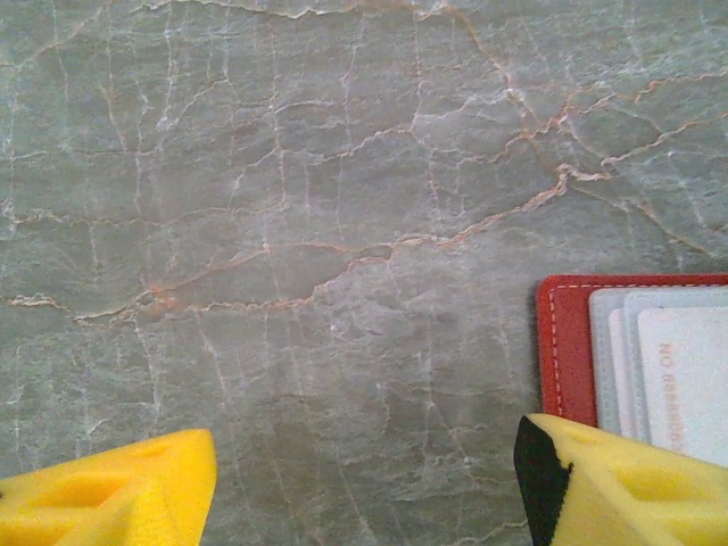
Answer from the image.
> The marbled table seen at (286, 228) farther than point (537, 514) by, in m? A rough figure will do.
It's 0.05 metres deeper.
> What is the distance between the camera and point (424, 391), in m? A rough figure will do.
Maybe 0.12 metres.
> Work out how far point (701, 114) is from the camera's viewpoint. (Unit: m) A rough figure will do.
Roughly 0.13 metres from the viewpoint.
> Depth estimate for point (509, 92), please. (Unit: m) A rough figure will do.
0.13 metres or so.
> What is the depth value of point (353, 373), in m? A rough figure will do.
Depth: 0.12 metres.
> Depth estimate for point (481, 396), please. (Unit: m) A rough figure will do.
About 0.12 metres from the camera.
